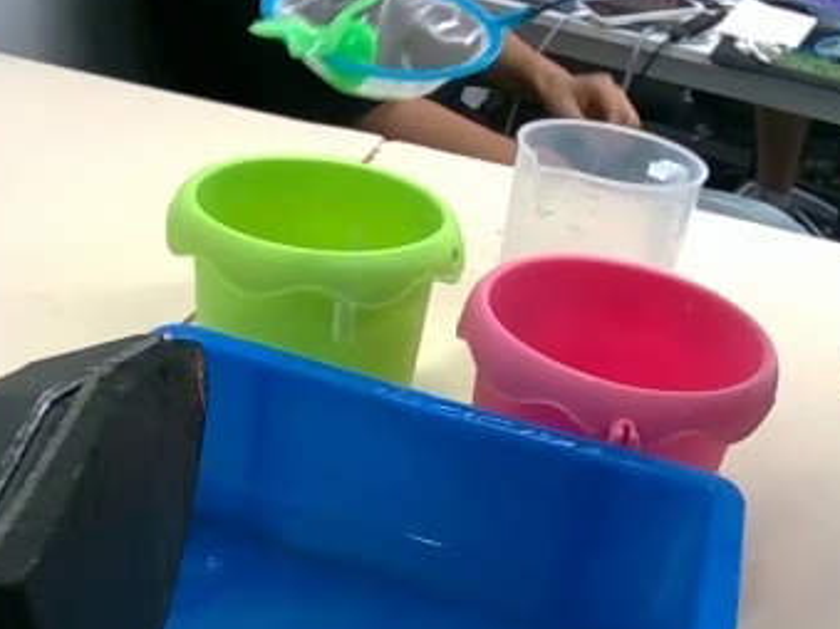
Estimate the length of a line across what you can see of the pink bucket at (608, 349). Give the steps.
Physical size: about 10.8 cm
Endpoints: (465, 311), (774, 394)
Apparent size = sqrt((774 - 465)^2 + (394 - 311)^2) = 320 px
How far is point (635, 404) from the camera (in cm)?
30.3
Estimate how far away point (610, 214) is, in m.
0.431
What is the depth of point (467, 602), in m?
0.321
